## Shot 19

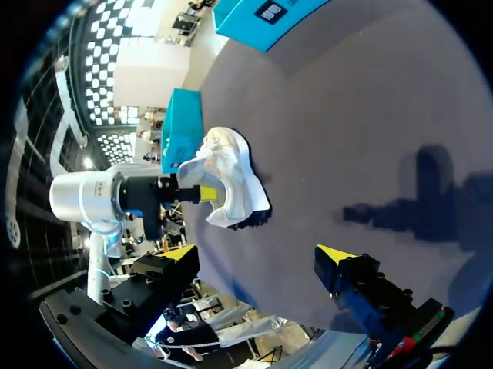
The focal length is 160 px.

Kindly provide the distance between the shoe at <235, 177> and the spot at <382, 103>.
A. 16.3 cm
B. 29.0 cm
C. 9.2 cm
B

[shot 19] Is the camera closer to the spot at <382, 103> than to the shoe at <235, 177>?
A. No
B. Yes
B

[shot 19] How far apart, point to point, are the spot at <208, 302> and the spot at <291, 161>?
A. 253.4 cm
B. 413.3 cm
B

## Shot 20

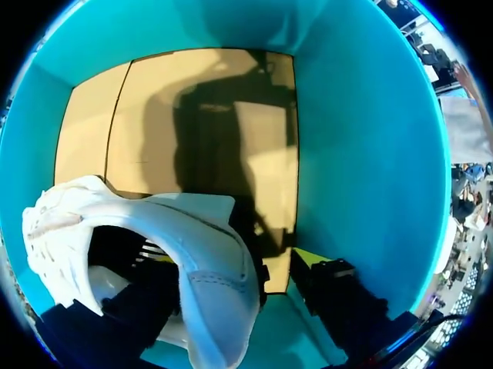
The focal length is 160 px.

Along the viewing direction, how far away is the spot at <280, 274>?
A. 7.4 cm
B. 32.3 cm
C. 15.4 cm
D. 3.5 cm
C

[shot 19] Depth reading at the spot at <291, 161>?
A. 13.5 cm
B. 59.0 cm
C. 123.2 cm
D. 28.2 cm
D

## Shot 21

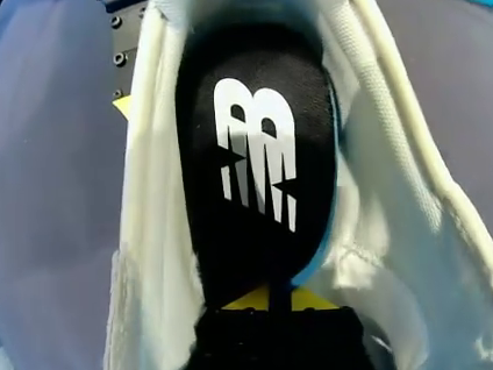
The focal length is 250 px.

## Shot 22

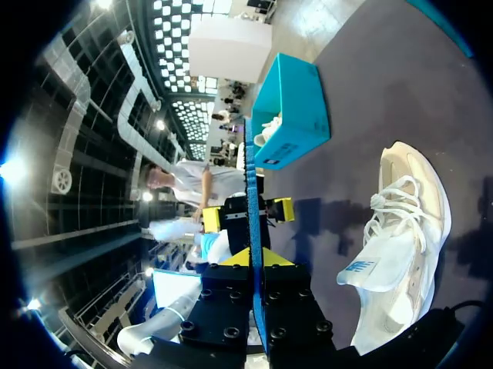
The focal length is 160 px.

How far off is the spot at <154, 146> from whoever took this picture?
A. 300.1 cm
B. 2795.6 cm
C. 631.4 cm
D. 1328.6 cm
C

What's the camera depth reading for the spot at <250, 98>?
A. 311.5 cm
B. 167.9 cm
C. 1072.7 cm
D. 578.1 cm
D

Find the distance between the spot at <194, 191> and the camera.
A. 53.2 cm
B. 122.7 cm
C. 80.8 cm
B

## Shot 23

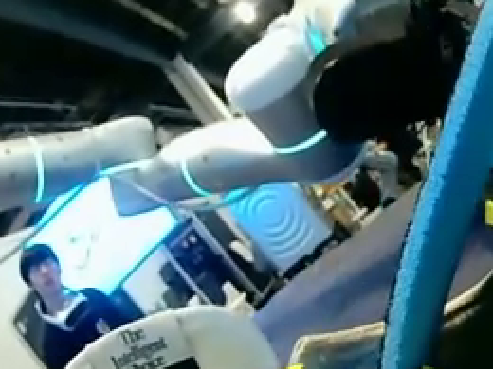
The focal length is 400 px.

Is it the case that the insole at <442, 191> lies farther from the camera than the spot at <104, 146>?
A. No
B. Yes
A

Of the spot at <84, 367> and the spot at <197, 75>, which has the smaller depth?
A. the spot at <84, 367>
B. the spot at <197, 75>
A

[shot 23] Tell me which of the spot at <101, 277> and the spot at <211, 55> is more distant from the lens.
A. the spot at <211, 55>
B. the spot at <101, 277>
A

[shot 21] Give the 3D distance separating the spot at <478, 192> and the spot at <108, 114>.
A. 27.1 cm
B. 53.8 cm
A

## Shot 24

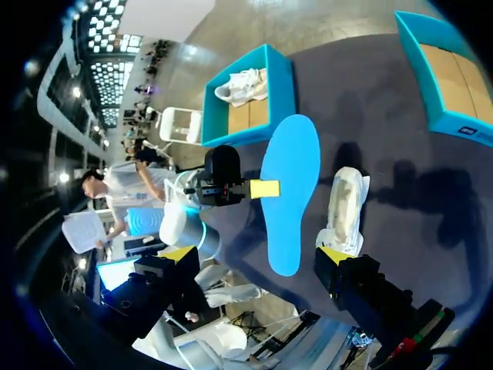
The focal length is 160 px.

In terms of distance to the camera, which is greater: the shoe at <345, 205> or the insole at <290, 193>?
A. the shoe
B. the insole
A

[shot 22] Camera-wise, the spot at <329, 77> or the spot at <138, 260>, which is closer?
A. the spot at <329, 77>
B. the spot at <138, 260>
A

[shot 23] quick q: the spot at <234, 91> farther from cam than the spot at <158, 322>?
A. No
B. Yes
B

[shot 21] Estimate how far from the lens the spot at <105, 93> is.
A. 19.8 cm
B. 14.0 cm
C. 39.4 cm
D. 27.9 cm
B

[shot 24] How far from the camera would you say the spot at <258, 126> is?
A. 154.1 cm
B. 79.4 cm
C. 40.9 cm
C

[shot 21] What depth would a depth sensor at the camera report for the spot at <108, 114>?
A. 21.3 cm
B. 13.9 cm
B

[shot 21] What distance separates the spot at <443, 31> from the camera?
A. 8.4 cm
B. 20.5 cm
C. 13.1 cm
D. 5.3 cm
C

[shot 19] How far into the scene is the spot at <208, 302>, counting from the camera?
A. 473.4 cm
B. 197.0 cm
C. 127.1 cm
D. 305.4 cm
D

